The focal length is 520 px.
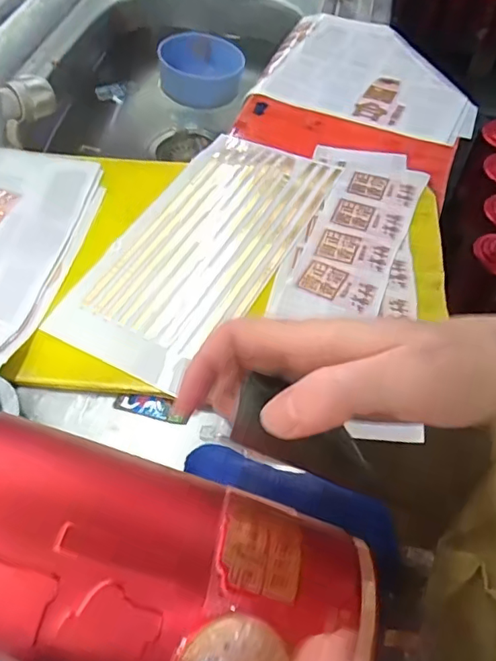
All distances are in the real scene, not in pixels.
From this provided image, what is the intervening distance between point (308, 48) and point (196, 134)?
174 mm

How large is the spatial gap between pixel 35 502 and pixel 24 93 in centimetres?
43.9

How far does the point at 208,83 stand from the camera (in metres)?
0.660

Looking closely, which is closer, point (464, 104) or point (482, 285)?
point (464, 104)

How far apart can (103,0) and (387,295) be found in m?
0.642

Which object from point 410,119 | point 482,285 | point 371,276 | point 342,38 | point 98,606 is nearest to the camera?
point 98,606

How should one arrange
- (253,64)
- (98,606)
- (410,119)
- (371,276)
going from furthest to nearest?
1. (253,64)
2. (410,119)
3. (371,276)
4. (98,606)

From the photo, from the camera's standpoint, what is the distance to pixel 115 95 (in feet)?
2.262

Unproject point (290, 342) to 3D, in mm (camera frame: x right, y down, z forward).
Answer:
(18, 5, 222)

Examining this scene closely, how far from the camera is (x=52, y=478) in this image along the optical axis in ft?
0.662

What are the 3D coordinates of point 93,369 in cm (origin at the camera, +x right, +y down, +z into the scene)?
(-10.7, 2.7, 36.2)

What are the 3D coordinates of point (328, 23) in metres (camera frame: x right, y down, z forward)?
(0.103, -0.390, 0.665)

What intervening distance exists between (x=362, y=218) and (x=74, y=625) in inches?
14.37

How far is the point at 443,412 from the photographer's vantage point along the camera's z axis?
188 mm

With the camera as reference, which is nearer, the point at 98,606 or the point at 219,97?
the point at 98,606

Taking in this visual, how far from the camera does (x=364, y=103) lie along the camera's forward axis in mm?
547

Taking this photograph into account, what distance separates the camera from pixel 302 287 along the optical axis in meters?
0.396

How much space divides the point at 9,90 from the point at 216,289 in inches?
11.14

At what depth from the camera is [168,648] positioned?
0.556 ft

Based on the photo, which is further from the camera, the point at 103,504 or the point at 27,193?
the point at 27,193

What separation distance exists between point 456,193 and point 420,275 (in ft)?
2.195

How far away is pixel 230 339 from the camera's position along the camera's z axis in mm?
230

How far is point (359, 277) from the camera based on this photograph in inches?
15.80
